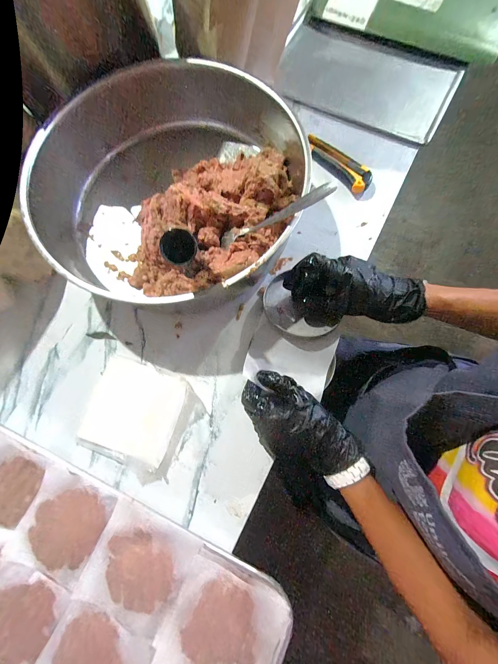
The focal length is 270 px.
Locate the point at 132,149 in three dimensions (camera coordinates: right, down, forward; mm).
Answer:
(-199, -311, 453)

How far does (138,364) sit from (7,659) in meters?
0.331

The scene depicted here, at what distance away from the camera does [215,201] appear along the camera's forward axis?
343mm

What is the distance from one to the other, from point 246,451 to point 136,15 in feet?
2.080

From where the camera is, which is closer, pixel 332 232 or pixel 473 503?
pixel 473 503

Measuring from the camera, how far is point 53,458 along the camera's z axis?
1.084 ft

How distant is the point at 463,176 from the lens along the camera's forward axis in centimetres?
131.5

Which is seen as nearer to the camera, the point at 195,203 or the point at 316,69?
the point at 195,203

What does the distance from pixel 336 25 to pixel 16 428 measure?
889 mm

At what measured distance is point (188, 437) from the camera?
0.358 m

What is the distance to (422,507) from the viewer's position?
22.5 cm

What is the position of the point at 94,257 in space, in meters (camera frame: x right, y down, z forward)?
(-0.241, -0.116, 0.415)

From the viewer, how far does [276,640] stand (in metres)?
0.278

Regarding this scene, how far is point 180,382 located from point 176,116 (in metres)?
0.435

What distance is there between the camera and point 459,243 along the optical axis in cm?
124.9

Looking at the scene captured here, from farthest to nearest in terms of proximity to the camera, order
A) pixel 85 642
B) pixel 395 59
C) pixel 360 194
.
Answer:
pixel 395 59 → pixel 360 194 → pixel 85 642

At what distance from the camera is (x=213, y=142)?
0.472 m

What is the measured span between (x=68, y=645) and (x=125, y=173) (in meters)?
0.639

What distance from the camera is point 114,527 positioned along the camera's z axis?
12.09 inches

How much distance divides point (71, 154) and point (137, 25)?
20.8 cm

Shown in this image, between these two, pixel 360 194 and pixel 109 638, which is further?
pixel 360 194

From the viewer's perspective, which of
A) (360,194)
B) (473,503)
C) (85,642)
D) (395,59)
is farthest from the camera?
(395,59)

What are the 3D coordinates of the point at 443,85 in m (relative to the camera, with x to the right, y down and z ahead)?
(0.352, -0.446, 0.480)
